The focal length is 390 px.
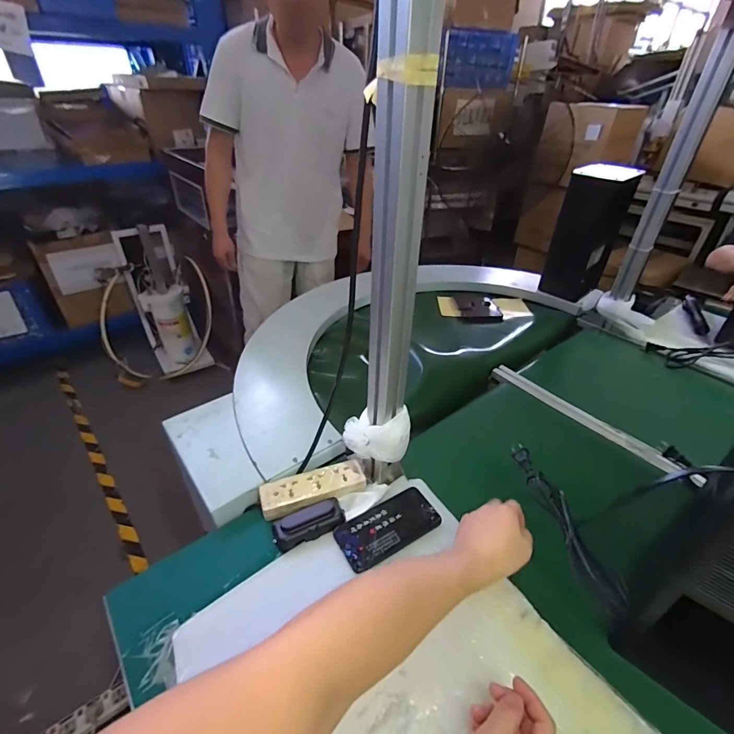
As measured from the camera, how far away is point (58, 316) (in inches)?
79.22

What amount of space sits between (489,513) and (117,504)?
1577mm

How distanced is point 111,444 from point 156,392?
0.313m

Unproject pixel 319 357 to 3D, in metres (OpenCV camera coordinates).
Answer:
(-0.118, -0.023, 0.977)

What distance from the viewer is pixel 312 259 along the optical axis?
1.540 m

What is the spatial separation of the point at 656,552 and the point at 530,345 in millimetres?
745

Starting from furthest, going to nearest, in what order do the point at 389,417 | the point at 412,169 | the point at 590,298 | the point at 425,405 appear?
1. the point at 590,298
2. the point at 425,405
3. the point at 389,417
4. the point at 412,169

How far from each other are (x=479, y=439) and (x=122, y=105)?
7.911ft

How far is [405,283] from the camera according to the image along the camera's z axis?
0.465m

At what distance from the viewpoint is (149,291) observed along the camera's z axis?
1944 mm

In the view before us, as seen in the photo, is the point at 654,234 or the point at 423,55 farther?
the point at 654,234

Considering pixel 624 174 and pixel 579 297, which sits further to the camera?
pixel 579 297

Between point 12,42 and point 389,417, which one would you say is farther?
point 12,42

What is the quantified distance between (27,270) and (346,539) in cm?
214.7

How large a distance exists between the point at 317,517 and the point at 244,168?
48.14 inches

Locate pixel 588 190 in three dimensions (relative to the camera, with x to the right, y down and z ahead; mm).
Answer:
(628, -501, 1119)

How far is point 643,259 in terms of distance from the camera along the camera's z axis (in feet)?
3.478

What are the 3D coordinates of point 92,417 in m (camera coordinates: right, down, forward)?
(-1.365, 0.253, 1.960)

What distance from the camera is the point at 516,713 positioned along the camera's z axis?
1.257ft

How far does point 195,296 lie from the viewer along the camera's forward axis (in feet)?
7.064

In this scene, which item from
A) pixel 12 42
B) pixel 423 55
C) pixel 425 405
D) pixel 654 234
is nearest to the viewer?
pixel 423 55

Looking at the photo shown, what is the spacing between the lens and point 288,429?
0.740 metres

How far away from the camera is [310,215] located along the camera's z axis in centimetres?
145.6
